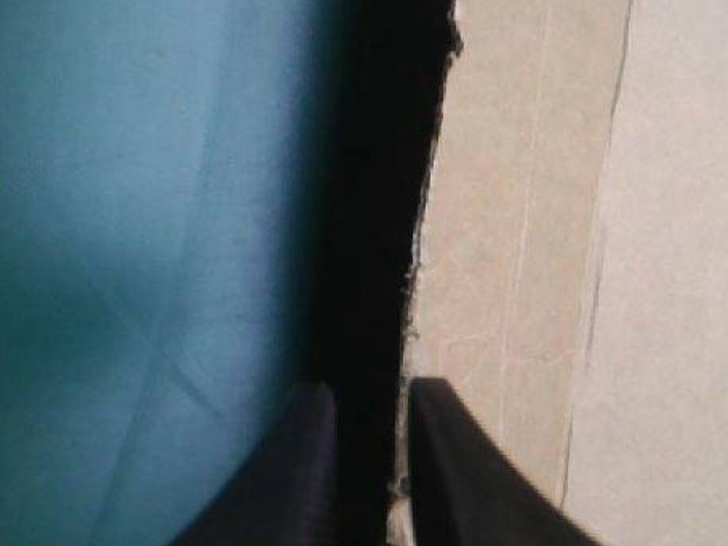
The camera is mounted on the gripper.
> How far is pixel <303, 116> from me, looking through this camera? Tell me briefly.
Maybe 8.2 inches.
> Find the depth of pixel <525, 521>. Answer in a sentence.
I'd estimate 3.2 inches.
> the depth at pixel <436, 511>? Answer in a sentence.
I'd estimate 3.6 inches.
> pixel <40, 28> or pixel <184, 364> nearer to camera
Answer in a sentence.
Pixel <40, 28> sits closer.
